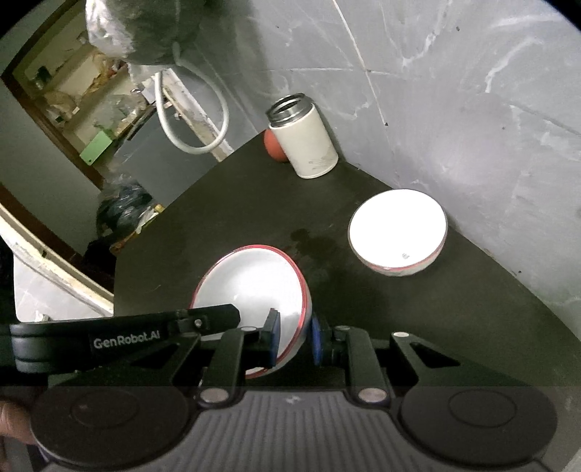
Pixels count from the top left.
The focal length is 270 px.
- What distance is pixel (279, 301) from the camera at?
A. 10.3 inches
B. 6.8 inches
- B.
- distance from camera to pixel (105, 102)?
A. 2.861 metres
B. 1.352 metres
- B.
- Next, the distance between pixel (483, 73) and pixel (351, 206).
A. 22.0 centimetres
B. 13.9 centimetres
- A.
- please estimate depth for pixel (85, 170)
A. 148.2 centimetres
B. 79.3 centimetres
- A.
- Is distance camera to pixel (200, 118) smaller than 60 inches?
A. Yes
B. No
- A.
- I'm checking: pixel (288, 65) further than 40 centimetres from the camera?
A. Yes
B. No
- B.
